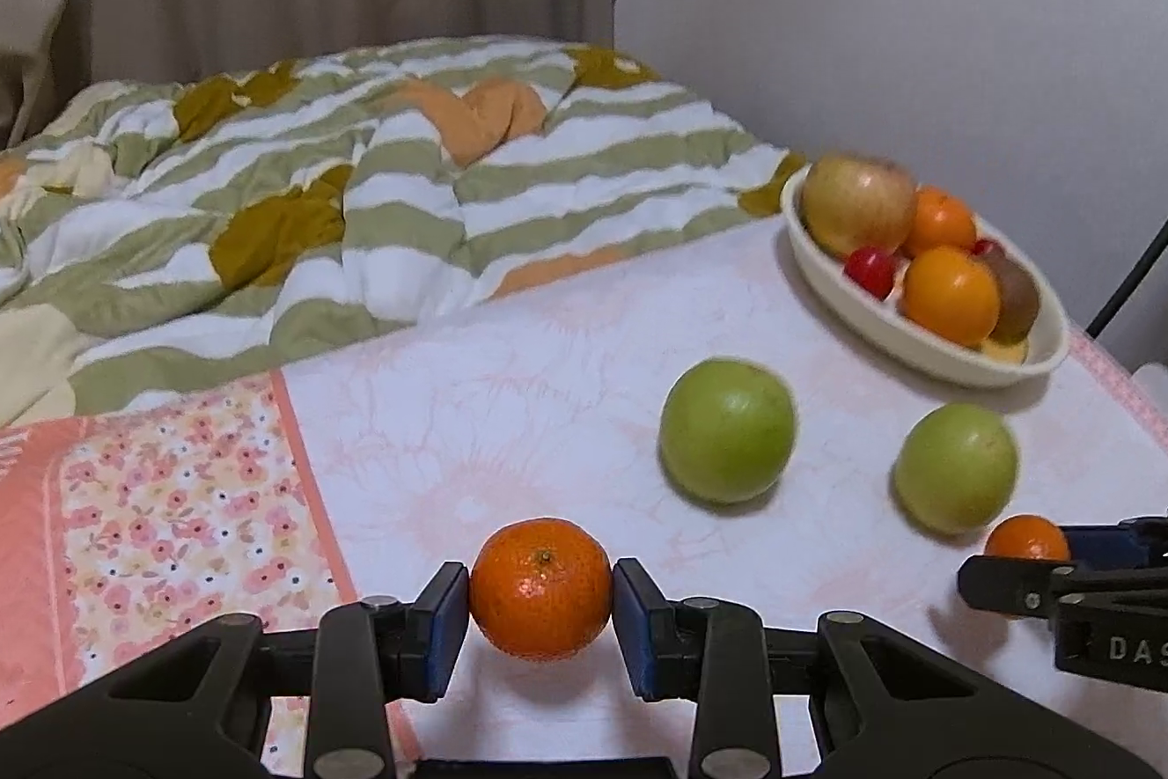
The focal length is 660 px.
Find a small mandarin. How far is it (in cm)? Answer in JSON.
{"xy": [541, 588], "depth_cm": 13.9}
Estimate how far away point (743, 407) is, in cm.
22.3
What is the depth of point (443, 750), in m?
0.18
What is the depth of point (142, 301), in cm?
55.0
